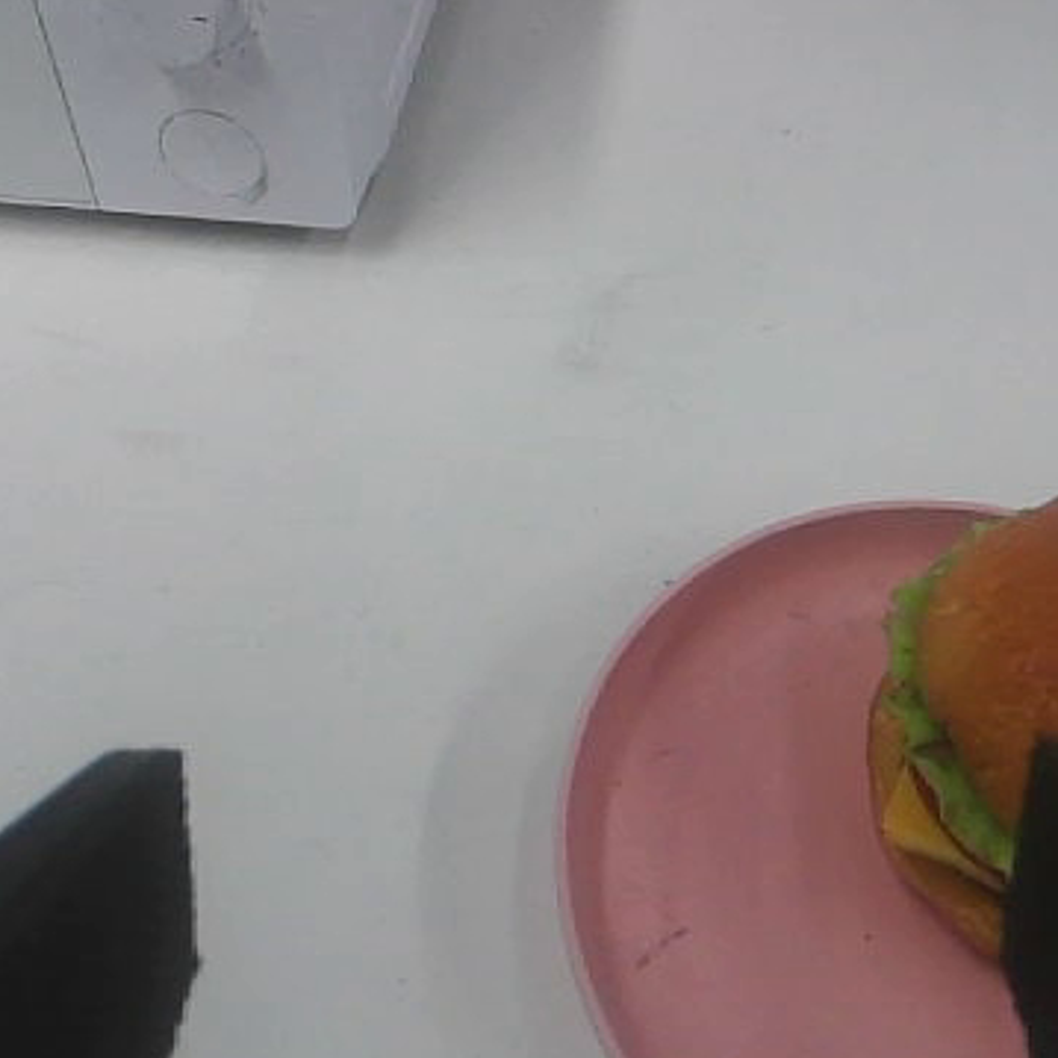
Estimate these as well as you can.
> Does the width of the round button at [207, 148] exceed 2cm?
Yes
> the pink plate or the round button at [207, 148] nearer to camera
The pink plate
